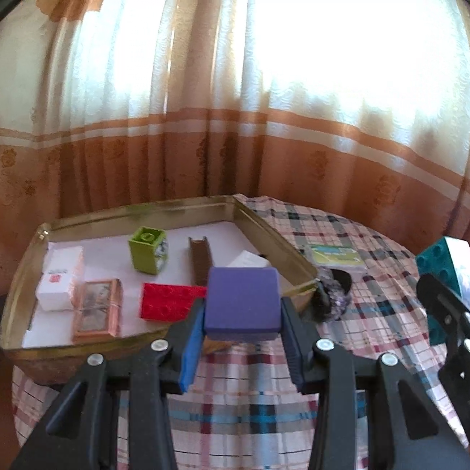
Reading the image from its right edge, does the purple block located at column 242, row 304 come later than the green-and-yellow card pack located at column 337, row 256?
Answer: yes
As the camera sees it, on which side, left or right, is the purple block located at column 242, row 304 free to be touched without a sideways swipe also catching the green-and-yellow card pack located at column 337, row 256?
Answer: left
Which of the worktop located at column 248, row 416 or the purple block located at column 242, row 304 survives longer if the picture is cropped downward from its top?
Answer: the worktop
